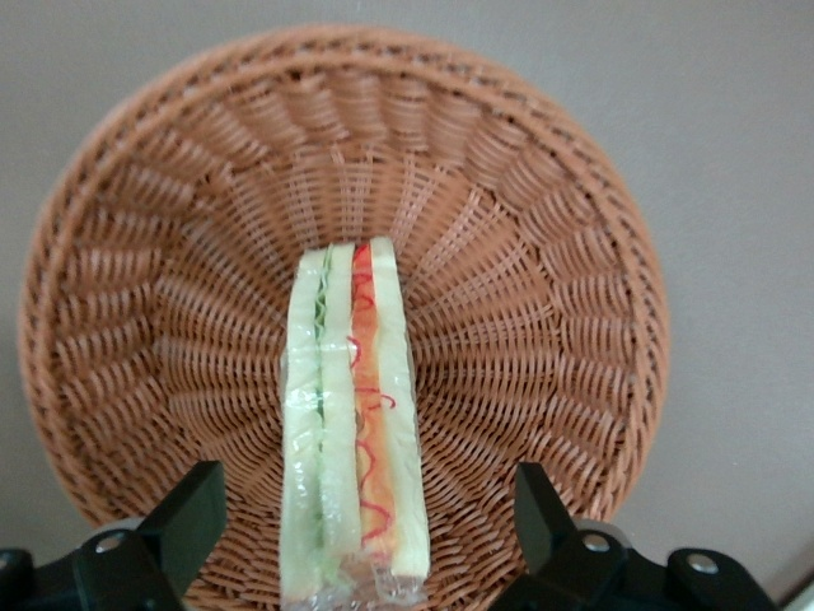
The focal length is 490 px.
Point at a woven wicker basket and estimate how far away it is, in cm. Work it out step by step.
Pixel: (286, 143)
Opposite edges: (22, 319), (666, 316)
Apparent size = √((666 - 22)² + (319 - 316)²) = 644 px
Actual size ≈ 28.5 cm
Distance from the camera = focal length × actual size / apparent size = 490 × 28.5 / 644 = 21.7 cm
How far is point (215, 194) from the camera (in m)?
0.246
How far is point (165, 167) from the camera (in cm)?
22.1
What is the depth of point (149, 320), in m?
0.261
